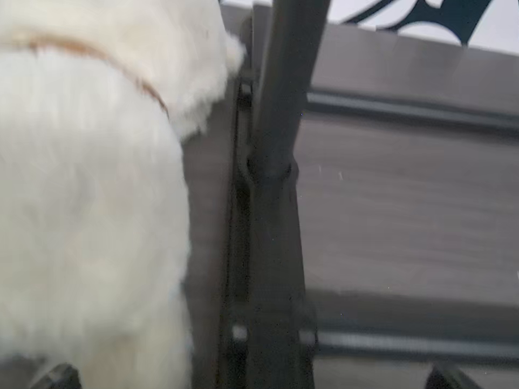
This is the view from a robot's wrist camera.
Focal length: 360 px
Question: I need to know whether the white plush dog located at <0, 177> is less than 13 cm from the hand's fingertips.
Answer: Yes.

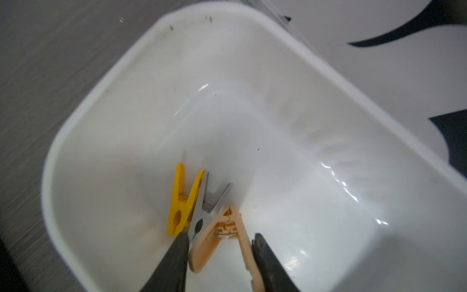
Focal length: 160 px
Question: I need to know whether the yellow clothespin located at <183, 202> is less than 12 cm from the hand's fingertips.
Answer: Yes.

